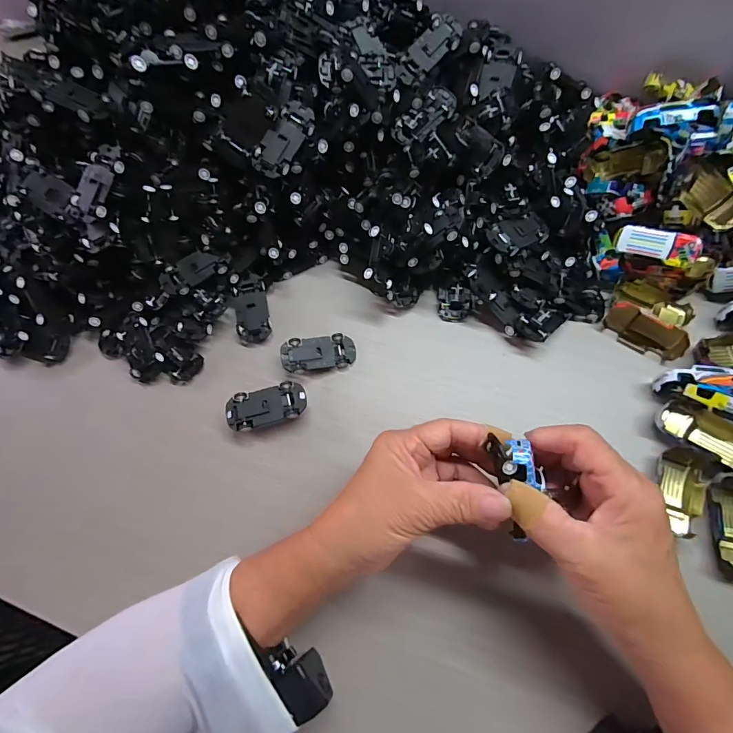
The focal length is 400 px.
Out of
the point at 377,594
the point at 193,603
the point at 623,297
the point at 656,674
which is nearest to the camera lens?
the point at 656,674

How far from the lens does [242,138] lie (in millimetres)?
330

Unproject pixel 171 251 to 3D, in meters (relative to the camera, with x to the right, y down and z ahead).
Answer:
(-0.177, -0.105, 0.364)

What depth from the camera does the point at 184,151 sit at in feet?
1.15

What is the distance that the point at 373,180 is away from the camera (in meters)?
0.36

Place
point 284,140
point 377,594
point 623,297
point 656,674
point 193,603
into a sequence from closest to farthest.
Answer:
point 656,674 < point 193,603 < point 377,594 < point 284,140 < point 623,297

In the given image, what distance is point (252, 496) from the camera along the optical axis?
328mm

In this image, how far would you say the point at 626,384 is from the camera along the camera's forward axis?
342 millimetres

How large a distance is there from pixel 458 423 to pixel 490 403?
3.40 inches

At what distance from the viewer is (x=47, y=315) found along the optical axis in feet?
1.18

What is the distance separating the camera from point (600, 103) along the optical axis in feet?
1.29

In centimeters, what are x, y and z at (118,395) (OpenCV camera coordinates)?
(-22.1, 2.6, 35.6)

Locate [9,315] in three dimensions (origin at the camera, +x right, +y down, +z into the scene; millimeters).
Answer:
(-325, -47, 366)

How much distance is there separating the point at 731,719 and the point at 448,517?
15.8 cm

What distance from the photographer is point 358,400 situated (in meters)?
0.34

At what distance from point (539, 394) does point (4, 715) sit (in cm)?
40.4

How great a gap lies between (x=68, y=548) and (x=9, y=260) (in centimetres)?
26.9

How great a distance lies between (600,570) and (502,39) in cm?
41.0

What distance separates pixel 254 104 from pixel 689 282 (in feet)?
1.28

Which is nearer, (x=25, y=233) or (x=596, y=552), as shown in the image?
(x=596, y=552)

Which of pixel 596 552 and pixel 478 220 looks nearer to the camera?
pixel 596 552

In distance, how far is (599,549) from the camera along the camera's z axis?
205 millimetres

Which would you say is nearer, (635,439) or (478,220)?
(635,439)
